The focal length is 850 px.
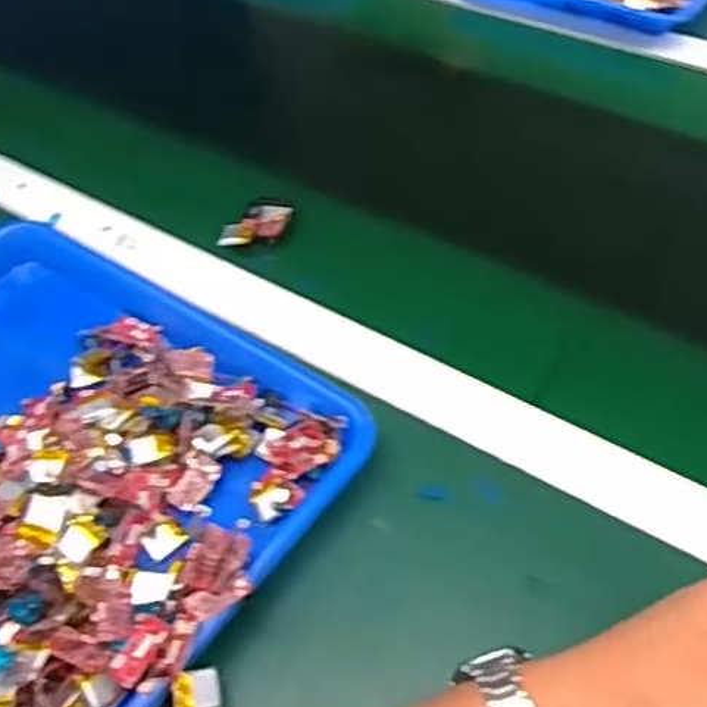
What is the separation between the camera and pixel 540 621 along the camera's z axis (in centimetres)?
44.1

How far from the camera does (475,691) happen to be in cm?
34.4

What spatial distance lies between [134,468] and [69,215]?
25.9 centimetres

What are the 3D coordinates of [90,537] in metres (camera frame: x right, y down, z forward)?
(-0.132, 0.092, 0.442)

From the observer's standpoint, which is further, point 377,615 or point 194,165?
point 194,165

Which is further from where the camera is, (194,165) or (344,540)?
(194,165)

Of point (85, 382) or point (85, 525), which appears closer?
point (85, 525)

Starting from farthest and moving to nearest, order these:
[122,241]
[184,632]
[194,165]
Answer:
[194,165], [122,241], [184,632]

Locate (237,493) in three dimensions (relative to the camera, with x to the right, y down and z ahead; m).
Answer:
(-0.064, 0.077, 0.484)

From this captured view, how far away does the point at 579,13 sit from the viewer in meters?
0.741

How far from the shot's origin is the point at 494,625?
1.453 ft

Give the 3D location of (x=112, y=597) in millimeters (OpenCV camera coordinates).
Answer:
(-114, 115, 418)

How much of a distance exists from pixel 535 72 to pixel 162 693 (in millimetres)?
980

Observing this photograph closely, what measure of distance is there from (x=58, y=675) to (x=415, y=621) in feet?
0.563

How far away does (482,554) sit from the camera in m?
0.450

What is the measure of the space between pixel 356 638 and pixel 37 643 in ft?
0.498

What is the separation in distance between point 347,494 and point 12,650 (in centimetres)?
17.0

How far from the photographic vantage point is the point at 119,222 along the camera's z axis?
635 millimetres

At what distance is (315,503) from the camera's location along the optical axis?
44.7 cm

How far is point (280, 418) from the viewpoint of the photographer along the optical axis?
497 mm

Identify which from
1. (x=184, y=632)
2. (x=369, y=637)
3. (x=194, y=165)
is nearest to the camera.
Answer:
(x=184, y=632)

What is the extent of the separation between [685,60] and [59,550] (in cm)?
62.4

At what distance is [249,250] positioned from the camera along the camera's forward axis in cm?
60.6
